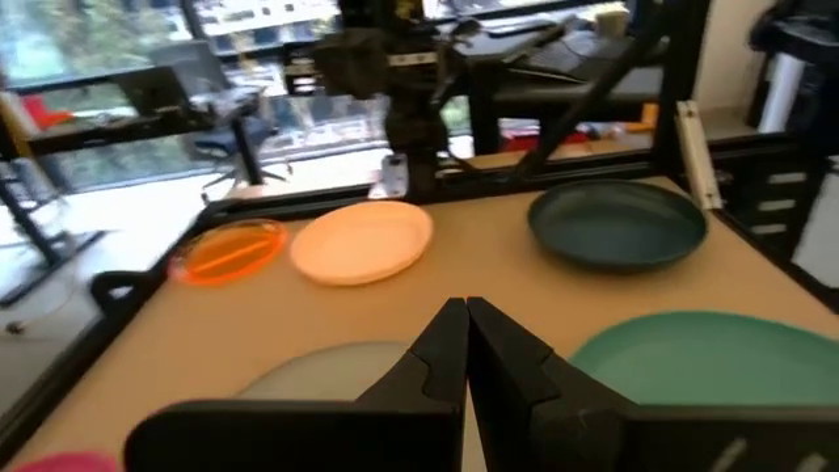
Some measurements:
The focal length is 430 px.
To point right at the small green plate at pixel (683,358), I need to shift 200 millimeters to the right and 150 millimeters down.
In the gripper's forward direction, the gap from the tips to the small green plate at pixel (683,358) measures 192 millimeters.
